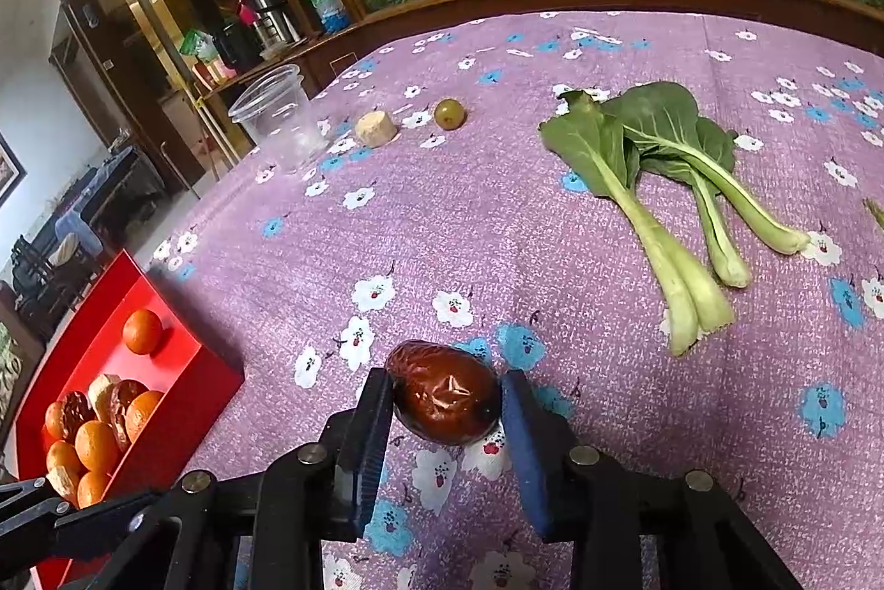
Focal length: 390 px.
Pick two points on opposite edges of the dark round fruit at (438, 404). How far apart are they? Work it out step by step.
Actual span ≈ 3.0 cm
Opposite edges: (432, 441), (450, 346)
Span in pixels = √((450 − 432)² + (441 − 346)²) = 97 px
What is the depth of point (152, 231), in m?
2.733
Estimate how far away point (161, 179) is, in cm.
299.0
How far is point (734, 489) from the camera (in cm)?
8.3
